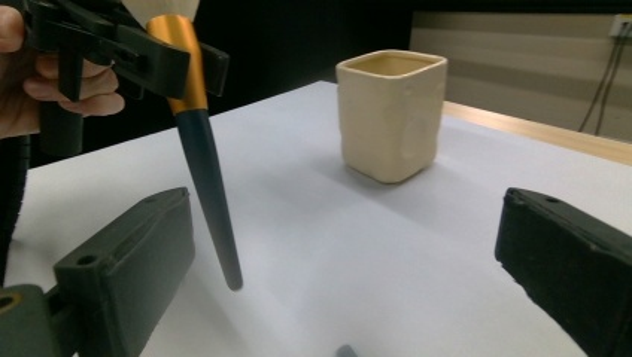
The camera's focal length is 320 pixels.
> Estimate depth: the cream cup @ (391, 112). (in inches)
10.7 inches
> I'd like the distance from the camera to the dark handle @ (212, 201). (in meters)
0.169 meters
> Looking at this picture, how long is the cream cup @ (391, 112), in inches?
5.4 inches
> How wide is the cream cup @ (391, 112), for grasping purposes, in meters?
0.095 meters
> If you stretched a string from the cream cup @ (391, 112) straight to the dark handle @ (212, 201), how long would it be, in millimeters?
170 millimeters
